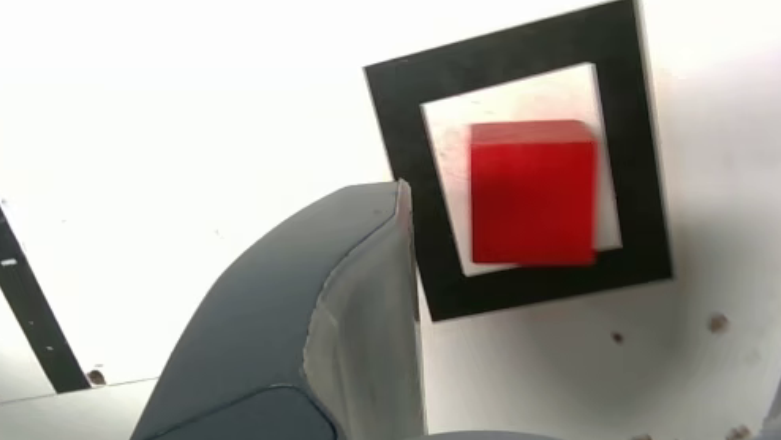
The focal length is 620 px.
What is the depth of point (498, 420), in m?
0.272
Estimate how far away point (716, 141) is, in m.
0.219
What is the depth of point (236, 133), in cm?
24.0
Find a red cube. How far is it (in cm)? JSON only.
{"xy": [531, 166], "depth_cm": 19.3}
